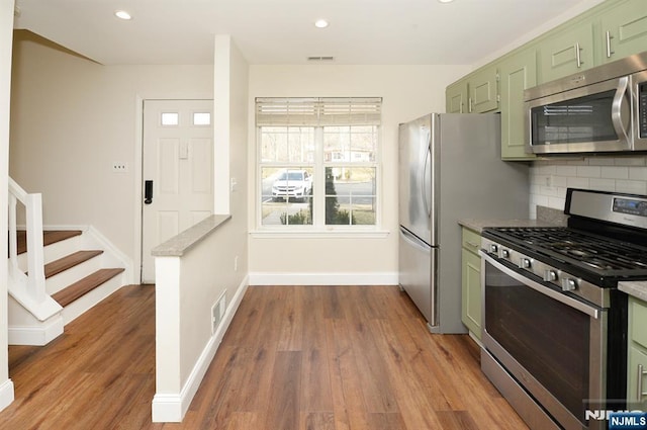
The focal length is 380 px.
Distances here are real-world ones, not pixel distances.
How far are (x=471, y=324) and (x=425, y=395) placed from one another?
2.62 feet

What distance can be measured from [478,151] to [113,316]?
11.2 feet

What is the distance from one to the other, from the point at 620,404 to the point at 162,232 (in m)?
4.07

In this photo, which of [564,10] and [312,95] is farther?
[312,95]

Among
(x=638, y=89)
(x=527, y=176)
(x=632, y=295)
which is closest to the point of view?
(x=632, y=295)

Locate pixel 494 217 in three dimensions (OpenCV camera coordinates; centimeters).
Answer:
(136, 2, 298)

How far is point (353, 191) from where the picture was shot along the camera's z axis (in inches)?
170

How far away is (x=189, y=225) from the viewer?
420cm

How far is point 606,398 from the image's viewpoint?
1428 mm

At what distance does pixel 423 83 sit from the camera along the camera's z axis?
414cm

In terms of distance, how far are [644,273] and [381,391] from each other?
143 cm

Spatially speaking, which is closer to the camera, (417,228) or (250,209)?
(417,228)

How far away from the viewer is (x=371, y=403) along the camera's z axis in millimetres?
2082

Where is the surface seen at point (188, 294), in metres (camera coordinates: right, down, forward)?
(-0.75, 0.44, 2.09)

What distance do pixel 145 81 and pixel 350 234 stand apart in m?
2.82

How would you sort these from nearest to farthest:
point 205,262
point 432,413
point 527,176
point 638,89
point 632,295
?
point 632,295 < point 638,89 < point 432,413 < point 205,262 < point 527,176

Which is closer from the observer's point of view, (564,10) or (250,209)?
(564,10)

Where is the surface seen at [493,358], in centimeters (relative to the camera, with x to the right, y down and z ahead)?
(102, 86, 225)

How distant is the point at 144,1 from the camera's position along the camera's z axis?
8.52 ft

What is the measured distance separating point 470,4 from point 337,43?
119 cm

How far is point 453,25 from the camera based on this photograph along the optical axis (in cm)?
302

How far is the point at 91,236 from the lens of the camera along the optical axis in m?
4.16

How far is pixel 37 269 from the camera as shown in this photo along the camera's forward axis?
285 cm
